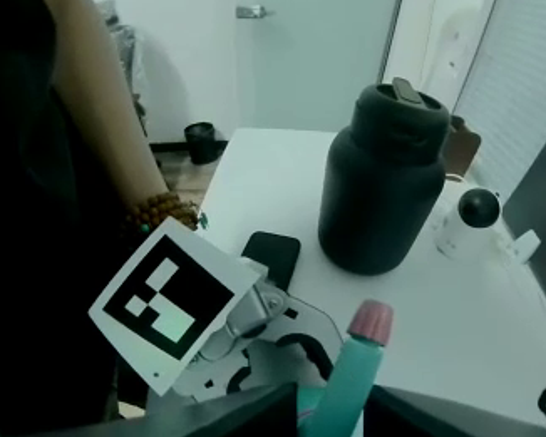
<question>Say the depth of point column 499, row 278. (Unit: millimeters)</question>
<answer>About 299 mm from the camera.</answer>
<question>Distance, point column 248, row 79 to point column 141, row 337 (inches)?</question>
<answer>Around 66.5 in, point to point.</answer>
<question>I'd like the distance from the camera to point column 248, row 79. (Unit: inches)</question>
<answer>Approximately 60.5 in.</answer>
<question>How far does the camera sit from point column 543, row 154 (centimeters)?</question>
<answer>About 28.7 cm.</answer>
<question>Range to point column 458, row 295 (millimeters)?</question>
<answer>Close to 288 mm.</answer>
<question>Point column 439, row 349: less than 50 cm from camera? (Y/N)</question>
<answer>Y.</answer>
